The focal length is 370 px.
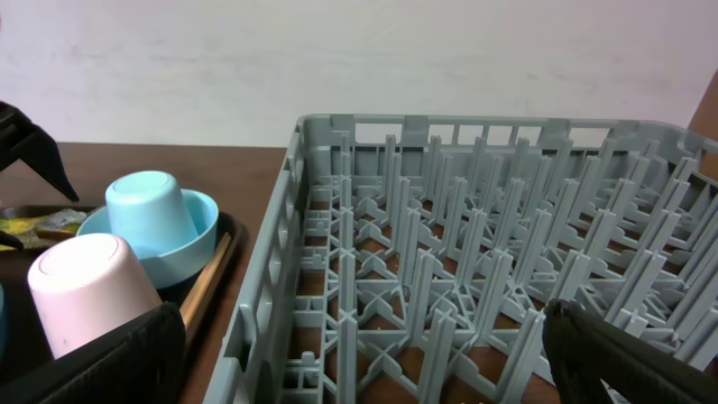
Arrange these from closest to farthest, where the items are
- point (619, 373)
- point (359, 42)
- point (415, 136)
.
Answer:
point (619, 373)
point (415, 136)
point (359, 42)

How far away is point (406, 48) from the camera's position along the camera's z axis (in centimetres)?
52.3

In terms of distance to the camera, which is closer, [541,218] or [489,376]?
[489,376]

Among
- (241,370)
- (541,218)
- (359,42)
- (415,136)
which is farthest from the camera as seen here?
(359,42)

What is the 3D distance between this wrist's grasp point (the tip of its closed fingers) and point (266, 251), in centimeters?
13.9

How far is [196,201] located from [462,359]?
28.6 centimetres

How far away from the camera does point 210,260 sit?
1.117ft

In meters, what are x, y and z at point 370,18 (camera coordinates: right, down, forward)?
(0.021, -0.252, 0.503)

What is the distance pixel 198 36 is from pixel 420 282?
0.478 meters

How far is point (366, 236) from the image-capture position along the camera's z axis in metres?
0.386

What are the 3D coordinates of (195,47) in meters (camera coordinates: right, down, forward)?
(-0.232, -0.221, 0.524)

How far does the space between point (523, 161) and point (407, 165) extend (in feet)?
0.443

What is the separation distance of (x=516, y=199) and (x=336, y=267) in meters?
0.181

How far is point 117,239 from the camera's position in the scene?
24.8cm

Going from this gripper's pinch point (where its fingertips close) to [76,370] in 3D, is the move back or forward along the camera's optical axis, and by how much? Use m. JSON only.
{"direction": "back", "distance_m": 0.032}

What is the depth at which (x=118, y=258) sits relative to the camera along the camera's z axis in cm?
23.5

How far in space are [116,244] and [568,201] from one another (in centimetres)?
38.5

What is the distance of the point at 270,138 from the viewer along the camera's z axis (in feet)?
1.953

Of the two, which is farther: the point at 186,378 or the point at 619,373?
the point at 186,378

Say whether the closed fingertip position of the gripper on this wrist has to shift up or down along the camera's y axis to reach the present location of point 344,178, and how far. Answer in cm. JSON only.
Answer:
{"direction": "up", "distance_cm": 5.9}

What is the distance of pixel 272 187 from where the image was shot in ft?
1.607

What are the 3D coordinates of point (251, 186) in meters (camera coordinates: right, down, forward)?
(-0.140, -0.018, 0.491)

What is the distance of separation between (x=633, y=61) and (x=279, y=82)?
52.0 centimetres

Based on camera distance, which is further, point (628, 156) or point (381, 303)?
point (628, 156)

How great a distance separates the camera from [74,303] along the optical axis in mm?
218

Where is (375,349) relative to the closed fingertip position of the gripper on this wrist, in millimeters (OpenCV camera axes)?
(14, 71, 163)

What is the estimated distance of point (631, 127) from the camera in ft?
1.407
